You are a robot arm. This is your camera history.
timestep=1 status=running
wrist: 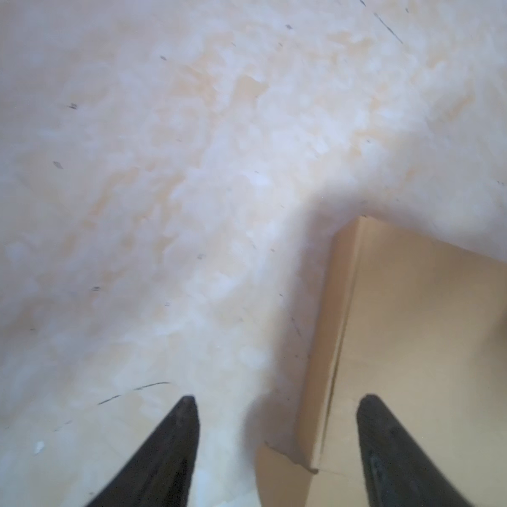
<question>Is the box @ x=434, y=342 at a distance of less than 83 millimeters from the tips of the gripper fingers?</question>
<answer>No.</answer>
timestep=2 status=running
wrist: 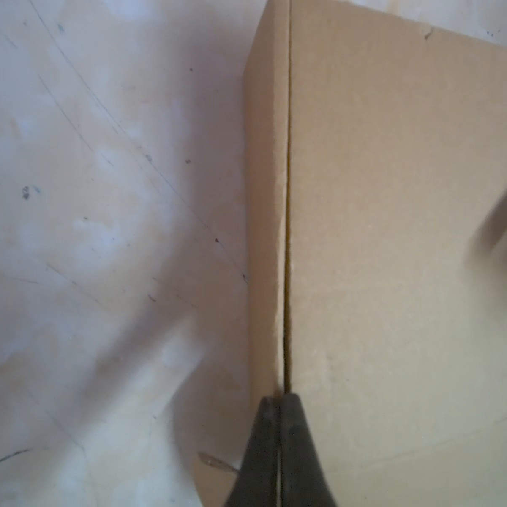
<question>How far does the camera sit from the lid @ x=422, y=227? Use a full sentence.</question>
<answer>Along the camera's viewing axis, the lid @ x=422, y=227 is 107 millimeters out.</answer>
